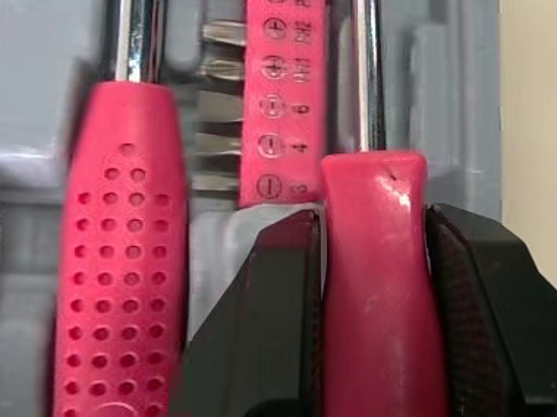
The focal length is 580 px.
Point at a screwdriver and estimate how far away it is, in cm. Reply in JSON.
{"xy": [122, 258], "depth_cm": 10.1}
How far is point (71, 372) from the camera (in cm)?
9.8
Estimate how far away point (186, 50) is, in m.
0.12
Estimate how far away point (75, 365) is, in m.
0.10
